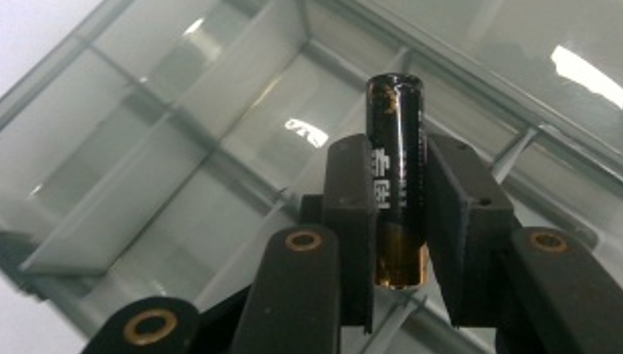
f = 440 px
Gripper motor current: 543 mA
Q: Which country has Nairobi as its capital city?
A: Kenya
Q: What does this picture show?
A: It shows a black gripper holding a small battery above a translucent divided plastic box.
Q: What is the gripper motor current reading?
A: 543 mA
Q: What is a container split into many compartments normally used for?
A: It is used to sort and store small items separately.
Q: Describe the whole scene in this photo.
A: A dark robotic gripper holds a black-and-gold cylindrical battery upright between its two jaws. Beneath it is a translucent grey plastic box divided into empty-looking compartments, with bright reflections on its surfaces. A pale surface shows at the left edge.
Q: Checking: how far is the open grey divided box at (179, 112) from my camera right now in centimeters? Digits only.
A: 14.8
